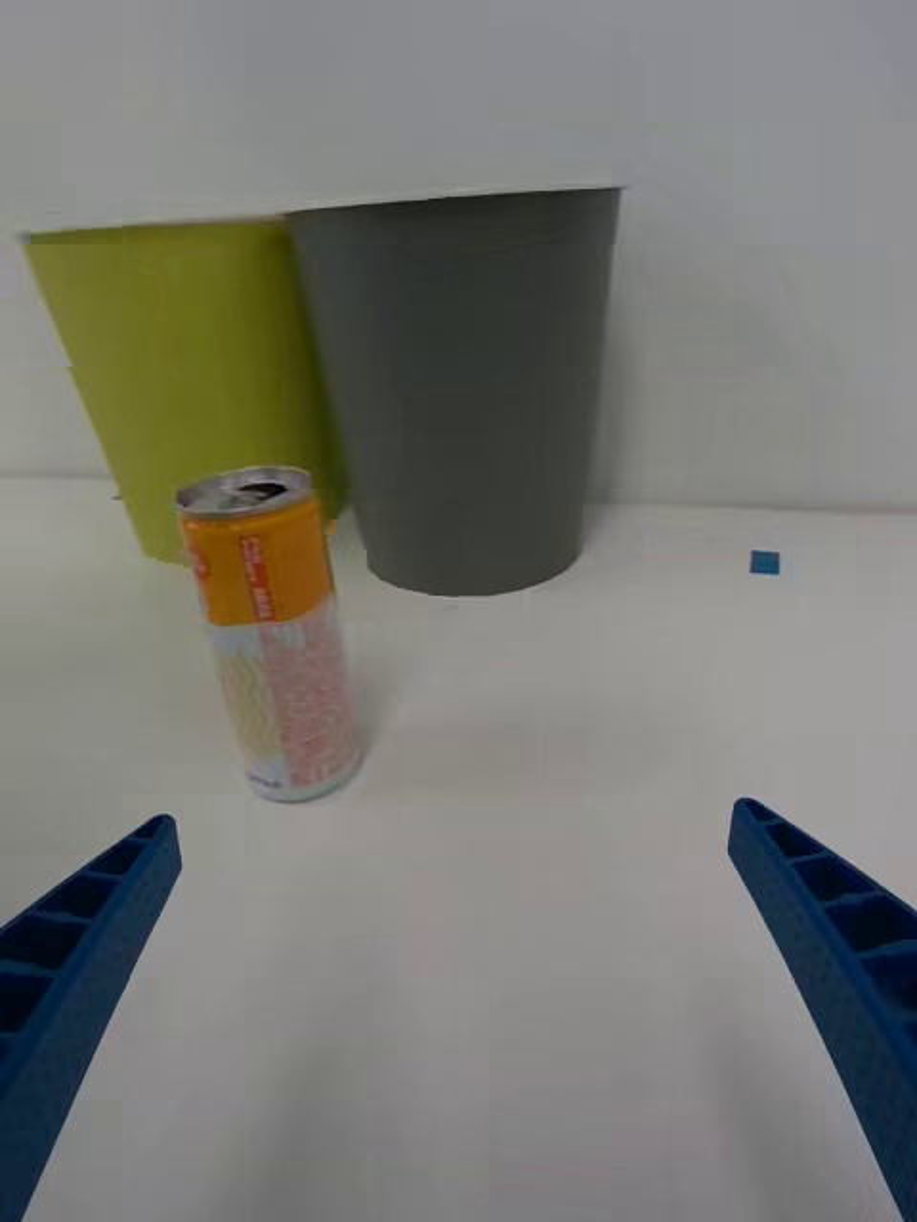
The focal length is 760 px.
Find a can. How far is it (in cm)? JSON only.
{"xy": [279, 640], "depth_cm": 27.9}
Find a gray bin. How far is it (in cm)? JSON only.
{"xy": [469, 384], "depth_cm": 41.0}
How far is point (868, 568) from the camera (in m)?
0.478
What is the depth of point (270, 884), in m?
0.278
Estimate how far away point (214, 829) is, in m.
0.306
